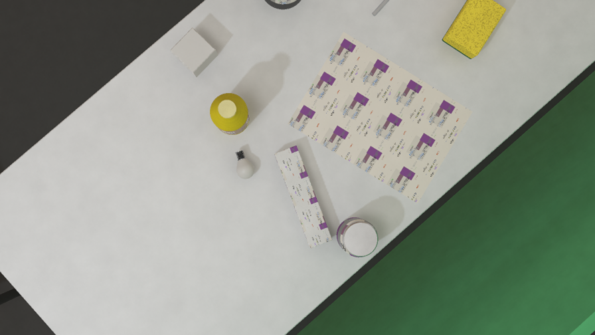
What depth does the camera see the bulb at pixel (244, 166) at, in meters? Answer: 1.25
I want to know how far the jar at pixel (357, 236) is from the camera. (in meters) Answer: 1.20
Let me check the distance from the bottle at pixel (230, 113) to the jar at pixel (357, 236). (in meters) Answer: 0.32
What distance separates the bottle at pixel (230, 113) from the camera, in meters? Answer: 1.12
The cube at pixel (194, 52) is how far from the camera, in meters? Answer: 1.23
Can you tell how far the spot at pixel (375, 88) is from the camera, in meters? Answer: 1.30
Tell me if the spot at pixel (115, 247) is farther away than the spot at pixel (444, 213). (yes/no) Answer: no
